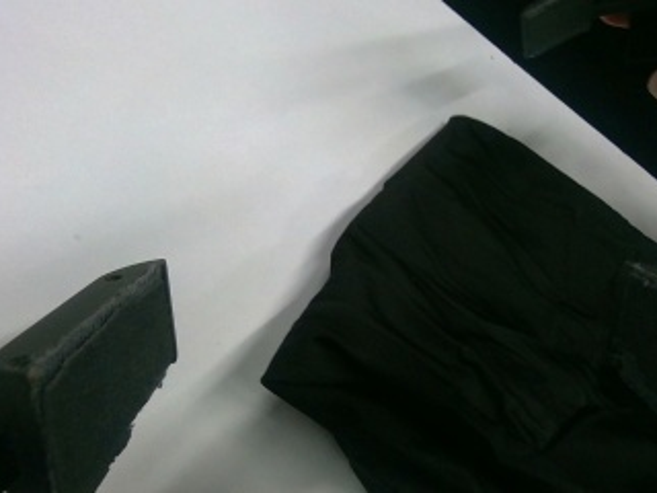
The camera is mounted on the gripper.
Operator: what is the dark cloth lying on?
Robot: the dark cloth is lying on a white surface.
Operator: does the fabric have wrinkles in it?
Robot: yes, it's wrinkled
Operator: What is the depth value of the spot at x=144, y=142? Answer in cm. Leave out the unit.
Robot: 16.9
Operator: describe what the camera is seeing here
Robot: a piece of dark, creased fabric lies on a plain white surface. dark gripper fingers with worn edges poke in from the left and right sides. the top right corner beyond the white surface is dark, with another dark object partly in view.
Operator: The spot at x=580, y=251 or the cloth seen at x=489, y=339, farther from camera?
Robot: spot at x=580, y=251
